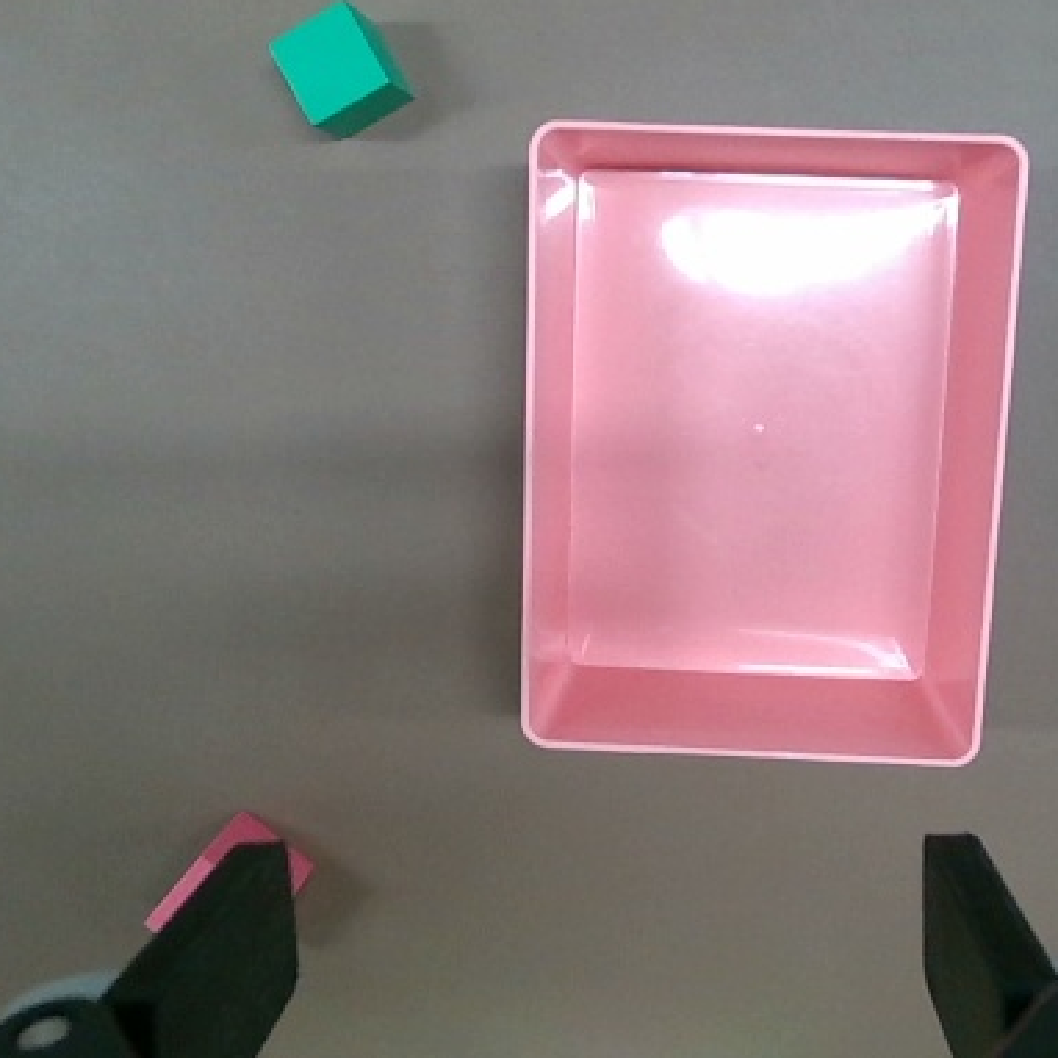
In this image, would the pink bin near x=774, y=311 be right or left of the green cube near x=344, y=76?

Right.

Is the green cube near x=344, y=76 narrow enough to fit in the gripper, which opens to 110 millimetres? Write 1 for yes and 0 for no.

1

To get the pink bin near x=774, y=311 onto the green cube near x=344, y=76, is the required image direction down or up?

Up.

